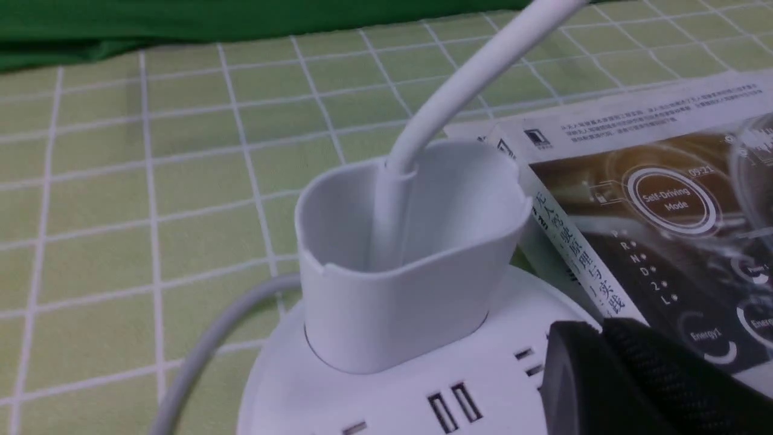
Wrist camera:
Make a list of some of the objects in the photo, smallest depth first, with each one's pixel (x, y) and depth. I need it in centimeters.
1. white desk lamp: [412, 316], 15.9 cm
2. book: [658, 203], 23.0 cm
3. book: [544, 260], 24.1 cm

